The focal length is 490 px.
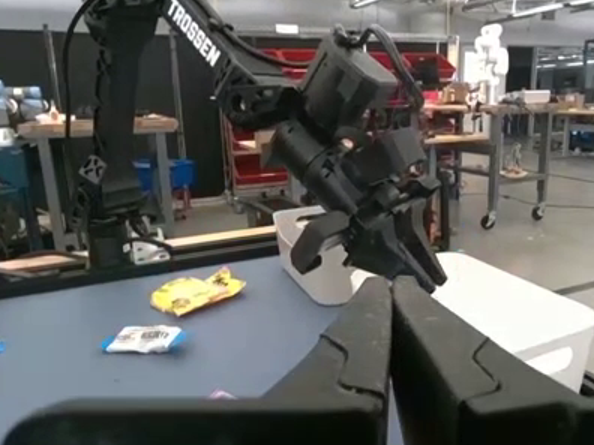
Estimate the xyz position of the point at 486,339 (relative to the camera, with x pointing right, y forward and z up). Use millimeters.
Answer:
(29, 73, -18)

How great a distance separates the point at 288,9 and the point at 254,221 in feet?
10.554

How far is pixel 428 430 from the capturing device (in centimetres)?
7.2

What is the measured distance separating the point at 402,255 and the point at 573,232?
362.5cm

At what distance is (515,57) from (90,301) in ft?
18.850

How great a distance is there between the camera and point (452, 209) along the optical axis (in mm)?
4062

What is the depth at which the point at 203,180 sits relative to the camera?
4595mm

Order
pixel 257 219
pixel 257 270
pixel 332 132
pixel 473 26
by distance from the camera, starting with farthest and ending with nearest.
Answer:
1. pixel 473 26
2. pixel 257 219
3. pixel 257 270
4. pixel 332 132

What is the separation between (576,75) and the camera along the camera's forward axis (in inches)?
207.19

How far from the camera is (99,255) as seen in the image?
0.723 metres

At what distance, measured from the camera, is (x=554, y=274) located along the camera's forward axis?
274.0 centimetres

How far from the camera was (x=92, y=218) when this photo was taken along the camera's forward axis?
0.698 m

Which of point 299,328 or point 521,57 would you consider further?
point 521,57

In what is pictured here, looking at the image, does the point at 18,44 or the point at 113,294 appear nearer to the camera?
the point at 113,294

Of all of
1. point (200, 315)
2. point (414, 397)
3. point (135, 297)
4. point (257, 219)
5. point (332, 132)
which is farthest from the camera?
point (257, 219)

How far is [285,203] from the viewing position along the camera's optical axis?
2.762 meters

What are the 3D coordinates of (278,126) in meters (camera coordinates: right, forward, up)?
(-0.017, 0.466, 0.091)

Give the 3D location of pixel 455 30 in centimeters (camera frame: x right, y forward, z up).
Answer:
(177.5, 526.1, 215.2)

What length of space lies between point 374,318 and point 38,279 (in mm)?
714

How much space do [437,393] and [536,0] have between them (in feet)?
20.302

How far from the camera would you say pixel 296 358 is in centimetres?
48.4

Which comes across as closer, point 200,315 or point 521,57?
point 200,315

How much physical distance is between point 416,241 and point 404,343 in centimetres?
36.4
